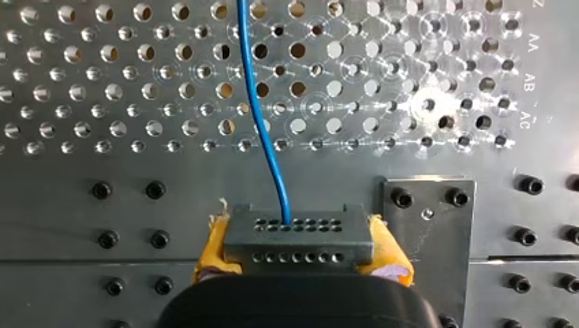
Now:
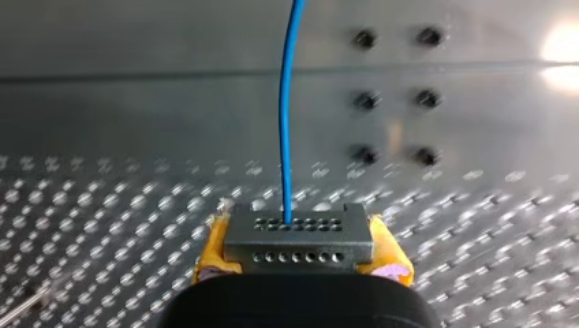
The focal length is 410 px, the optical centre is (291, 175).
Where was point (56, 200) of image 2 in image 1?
out of view
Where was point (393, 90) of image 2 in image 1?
[135, 278]
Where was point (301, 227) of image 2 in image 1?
on the gripper
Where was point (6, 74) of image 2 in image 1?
out of view
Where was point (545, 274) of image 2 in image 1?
out of view
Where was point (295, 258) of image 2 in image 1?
moved
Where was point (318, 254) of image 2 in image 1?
moved
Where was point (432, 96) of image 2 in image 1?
[166, 283]
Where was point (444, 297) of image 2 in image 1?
out of view
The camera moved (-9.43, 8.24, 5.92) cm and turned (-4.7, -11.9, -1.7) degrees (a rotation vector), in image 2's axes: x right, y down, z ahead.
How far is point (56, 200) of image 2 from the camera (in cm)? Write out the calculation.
Match in image 1: out of view, so can't triangulate
Depth ≈ 28.4 cm
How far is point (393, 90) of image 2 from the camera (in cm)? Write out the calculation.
Match in image 1: (135, 278)
Lens distortion: small
Without the rotation = (135, 278) rotated by (4.7, 11.9, 1.7) degrees = (226, 235)
Parallax in x = 226 − 393 = -167 px
Pixels from centre = 226 − 291 = -65 px
Depth = (focal length × move right − pixels from centre × move ahead) / parallax = (410 × (-9.43) − (-65) × 5.92) / (-167) = (-3866.3 − (-384.8)) / (-167) = -3481.5 / (-167) = 20.8 cm
